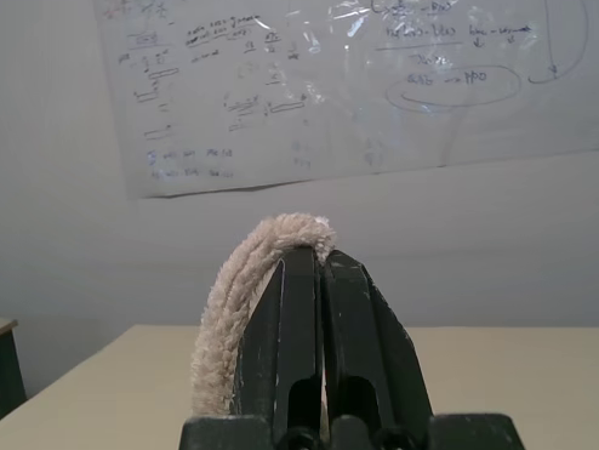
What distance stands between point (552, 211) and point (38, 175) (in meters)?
1.472

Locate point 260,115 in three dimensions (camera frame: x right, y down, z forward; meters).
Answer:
(-0.104, -0.288, 1.246)

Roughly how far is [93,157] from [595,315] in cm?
141.4

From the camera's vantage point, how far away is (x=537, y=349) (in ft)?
2.655

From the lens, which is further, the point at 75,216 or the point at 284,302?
the point at 75,216

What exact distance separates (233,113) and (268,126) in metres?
0.105

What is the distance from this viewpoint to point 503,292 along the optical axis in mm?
1216

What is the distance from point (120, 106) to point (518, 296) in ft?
3.888

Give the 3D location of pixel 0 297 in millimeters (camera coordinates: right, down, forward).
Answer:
(-1071, 262, 1624)

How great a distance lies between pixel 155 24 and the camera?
1.252 meters

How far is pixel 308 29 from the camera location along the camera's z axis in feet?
3.828

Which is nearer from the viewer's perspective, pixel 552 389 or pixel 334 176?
pixel 552 389

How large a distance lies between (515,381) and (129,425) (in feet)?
1.896

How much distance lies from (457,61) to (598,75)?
291 mm

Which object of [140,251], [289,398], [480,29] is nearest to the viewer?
[289,398]

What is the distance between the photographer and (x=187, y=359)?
90.5 centimetres

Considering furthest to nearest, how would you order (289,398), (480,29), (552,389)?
(480,29) > (552,389) > (289,398)

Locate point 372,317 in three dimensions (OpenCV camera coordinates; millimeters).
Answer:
(14, 18, 93)

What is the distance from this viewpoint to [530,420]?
2.058 ft

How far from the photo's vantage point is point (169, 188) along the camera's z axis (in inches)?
53.61

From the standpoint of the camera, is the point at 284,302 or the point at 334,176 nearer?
the point at 284,302

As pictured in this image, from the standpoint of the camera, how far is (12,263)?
1575mm

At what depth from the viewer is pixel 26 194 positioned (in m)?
1.496
